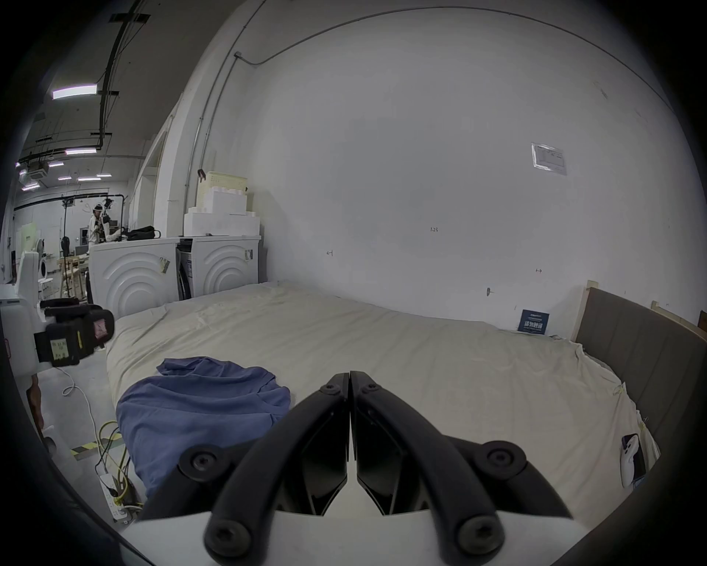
Estimate how far from the lens point (312, 328) is. A rough figure will do.
Answer:
Approx. 787 mm.
Estimate how far from the lens point (383, 383) is. A rough figure will do.
Answer:
Approx. 496 mm.
Estimate how far from the lens point (265, 181) is. A rough figure will do.
Answer:
Approx. 1559 mm.
Estimate how far from the lens point (462, 394) is. A rough figure will do.
Answer:
Approx. 443 mm.
Estimate how far from the lens point (213, 174) is. A rough figure will do.
Answer:
Approx. 1185 mm.
